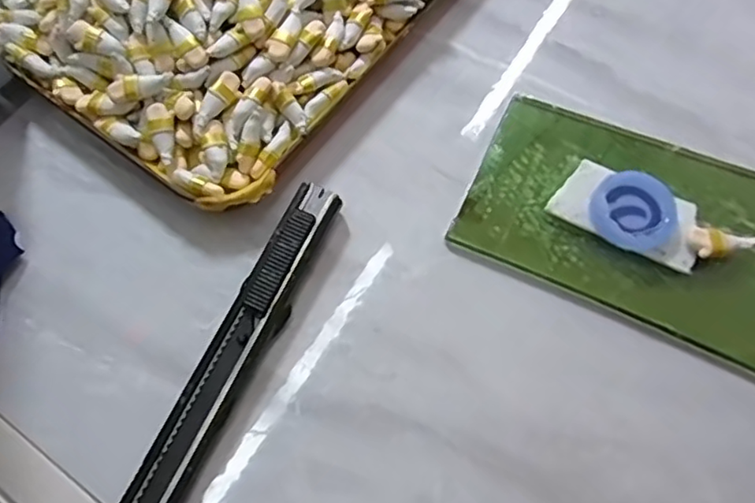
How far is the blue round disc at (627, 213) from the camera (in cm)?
20.2
